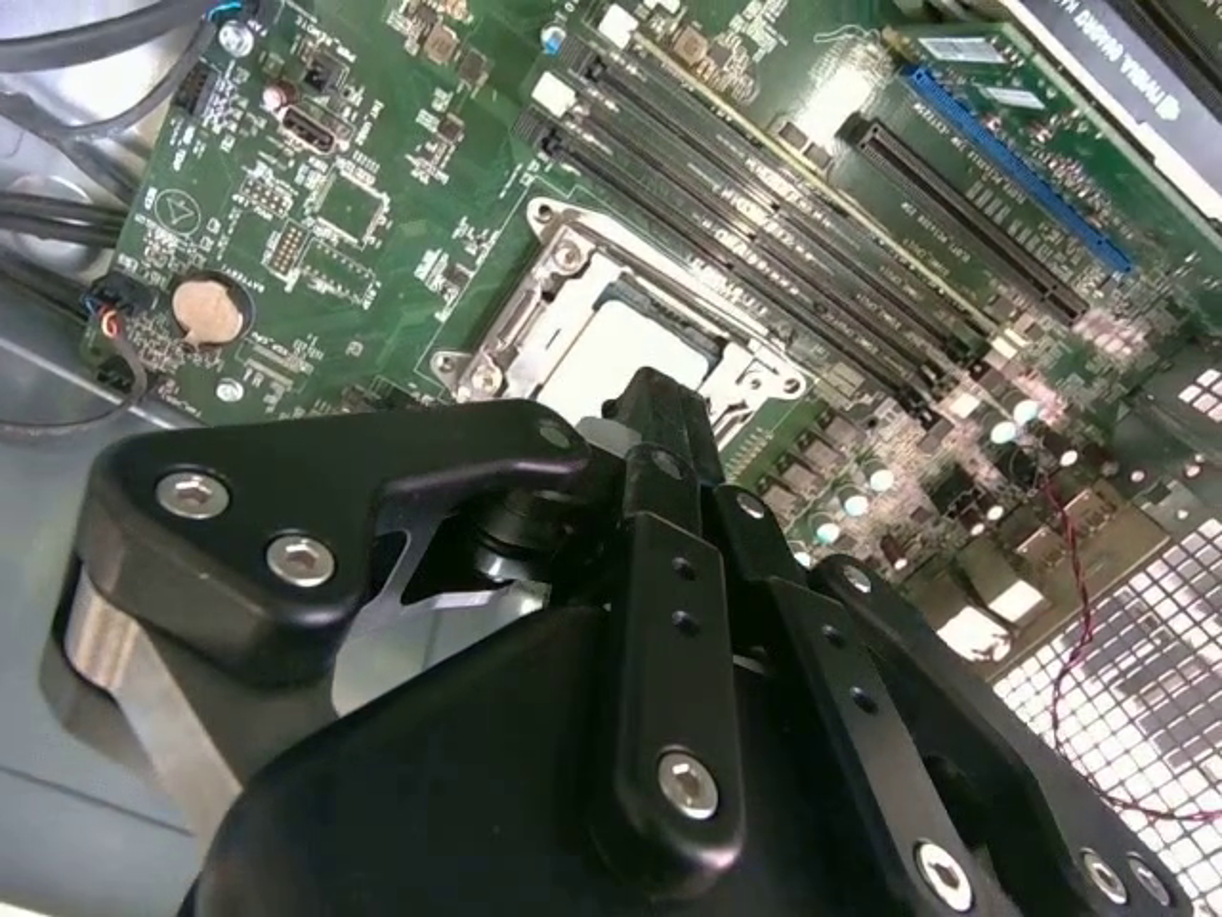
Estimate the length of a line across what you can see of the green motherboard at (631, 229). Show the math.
Real span ≈ 31.1 cm
Opposite edges: (165, 126), (1172, 349)
Span in pixels = √((1172 - 165)² + (349 - 126)²) = 1031 px
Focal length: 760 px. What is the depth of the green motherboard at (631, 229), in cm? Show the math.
Distance = focal length × real span / span in pixels = 760 × 31.1 / 1031 = 22.9 cm
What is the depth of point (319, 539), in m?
0.074
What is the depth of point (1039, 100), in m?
0.150
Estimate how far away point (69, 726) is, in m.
0.079
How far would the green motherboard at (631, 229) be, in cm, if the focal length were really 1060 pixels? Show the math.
Distance = focal length × real span / span in pixels = 1060 × 31.1 / 1031 = 32.0 cm
